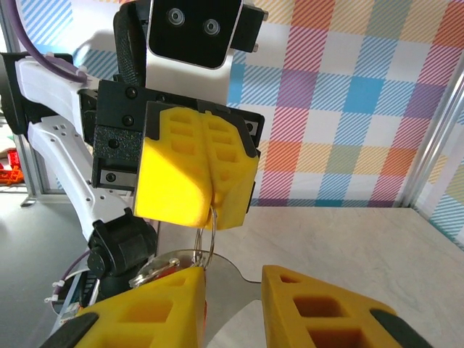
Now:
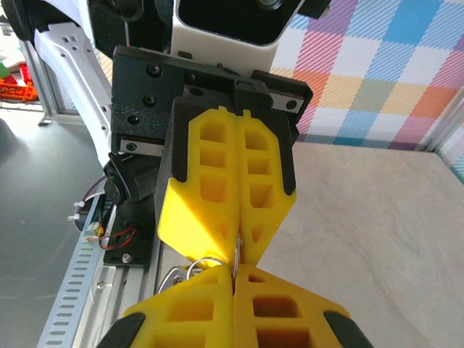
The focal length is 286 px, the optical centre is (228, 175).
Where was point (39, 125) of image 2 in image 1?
[22, 205]
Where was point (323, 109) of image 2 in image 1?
[300, 174]
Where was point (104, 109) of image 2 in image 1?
[89, 182]
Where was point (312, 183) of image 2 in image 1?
[300, 245]
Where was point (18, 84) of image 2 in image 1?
[4, 168]
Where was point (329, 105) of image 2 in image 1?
[305, 170]
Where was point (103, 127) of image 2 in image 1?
[87, 199]
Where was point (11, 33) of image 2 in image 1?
[4, 125]
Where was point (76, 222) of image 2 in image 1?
[54, 304]
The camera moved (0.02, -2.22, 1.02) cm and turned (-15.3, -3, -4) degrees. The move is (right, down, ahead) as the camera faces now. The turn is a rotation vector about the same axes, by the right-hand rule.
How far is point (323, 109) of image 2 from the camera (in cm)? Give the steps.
In image 1: (300, 174)
Lens distortion: small
Corrected for the turn = (300, 174) rotated by (15.3, 3, 4) degrees = (322, 101)
Shift in y = 101 - 109 = -8 px, too small to triangulate
Estimated depth: about 73.8 cm
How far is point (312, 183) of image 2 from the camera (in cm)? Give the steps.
In image 1: (300, 245)
Lens distortion: small
Corrected for the turn = (300, 245) rotated by (15.3, 3, 4) degrees = (311, 173)
Shift in y = 173 - 183 = -10 px
Pixels from centre = 173 - 175 = -2 px
Depth = (focal length * move down - pixels from centre * move ahead) / shift = (286 * (-2.22) - (-2) * 1.02) / (-10) = (-634.92 - (-2.04)) / (-10) = -632.88 / (-10) = 63.3 cm
